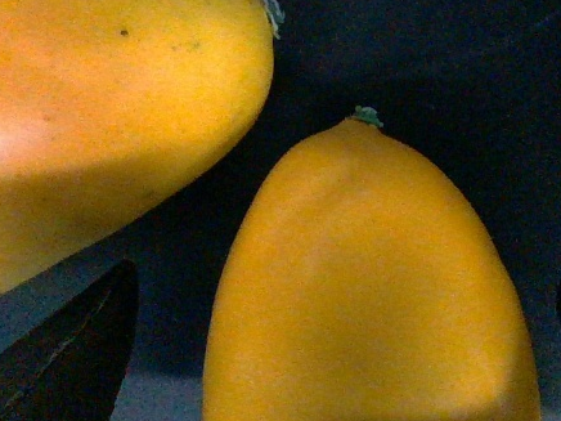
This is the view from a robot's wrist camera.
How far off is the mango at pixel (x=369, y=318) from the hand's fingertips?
2.8 cm
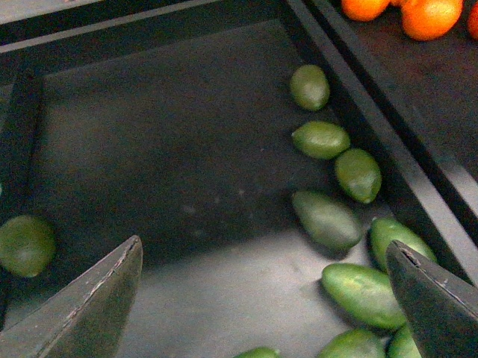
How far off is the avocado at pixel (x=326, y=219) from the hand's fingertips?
26.6 cm
